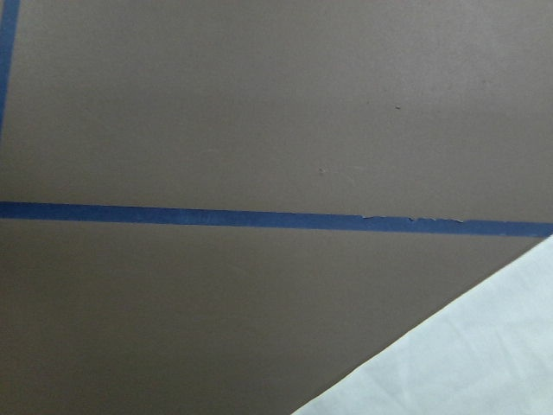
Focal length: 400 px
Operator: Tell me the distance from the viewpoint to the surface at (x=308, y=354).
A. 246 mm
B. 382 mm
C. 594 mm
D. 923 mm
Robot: A. 246 mm
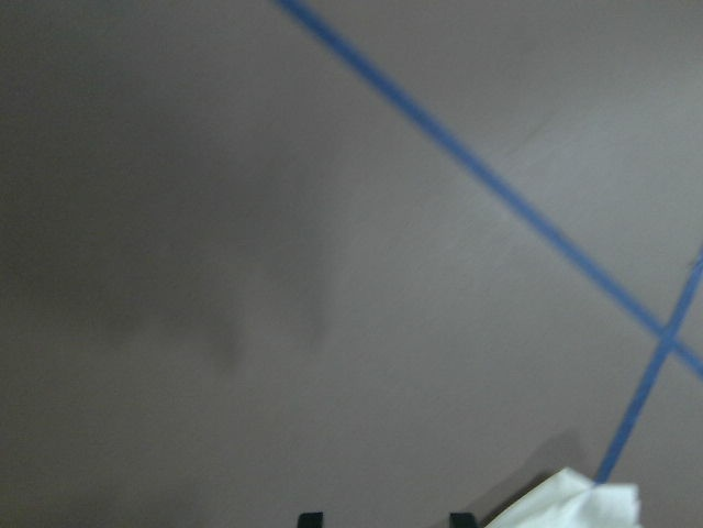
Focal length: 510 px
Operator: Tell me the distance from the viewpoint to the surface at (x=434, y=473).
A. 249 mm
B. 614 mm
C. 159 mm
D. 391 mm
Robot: A. 249 mm
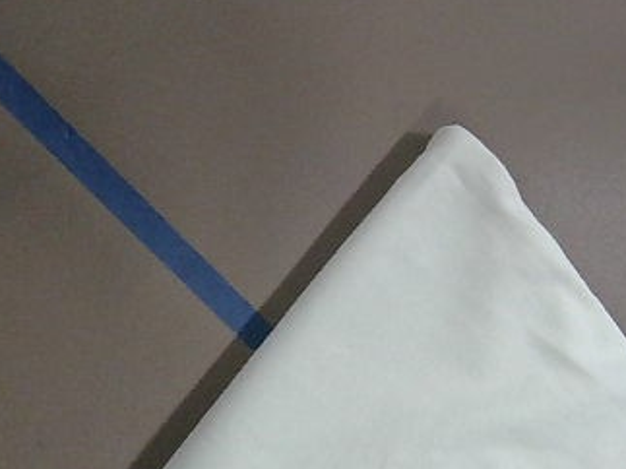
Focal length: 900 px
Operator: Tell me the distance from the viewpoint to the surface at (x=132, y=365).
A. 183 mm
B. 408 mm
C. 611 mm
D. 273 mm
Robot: D. 273 mm
